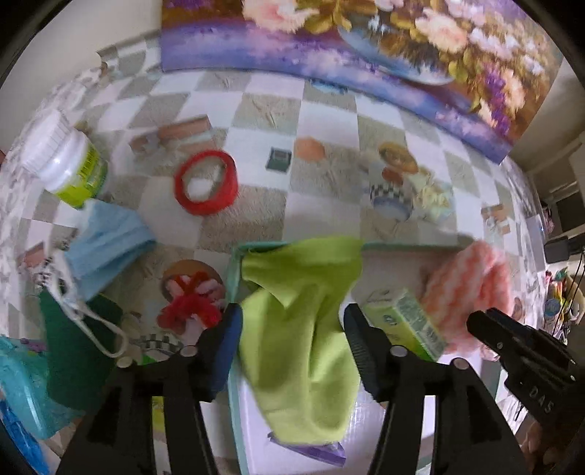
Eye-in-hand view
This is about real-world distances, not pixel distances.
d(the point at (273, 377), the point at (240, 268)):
73 mm
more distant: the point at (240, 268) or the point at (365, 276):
the point at (365, 276)
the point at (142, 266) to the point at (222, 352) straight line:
123 mm
